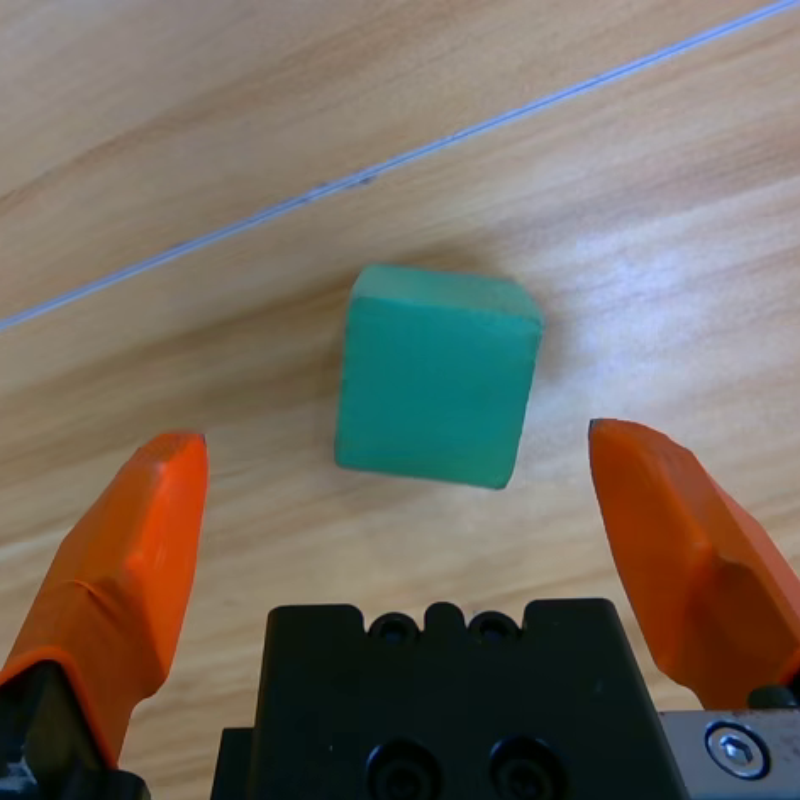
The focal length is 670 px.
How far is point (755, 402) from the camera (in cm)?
17.9
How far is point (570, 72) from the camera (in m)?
0.154
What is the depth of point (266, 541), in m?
0.210
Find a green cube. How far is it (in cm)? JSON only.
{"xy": [439, 346], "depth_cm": 14.0}
